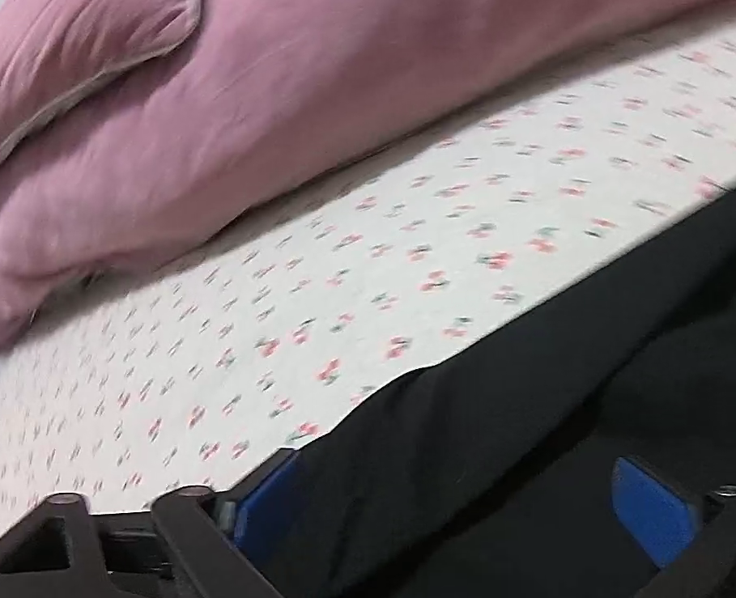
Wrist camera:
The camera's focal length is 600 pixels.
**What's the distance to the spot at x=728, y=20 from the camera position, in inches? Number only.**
12.7

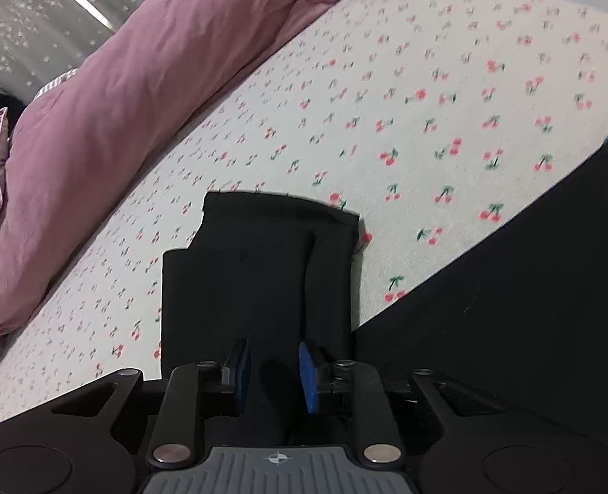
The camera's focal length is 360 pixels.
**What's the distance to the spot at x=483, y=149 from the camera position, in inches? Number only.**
6.4

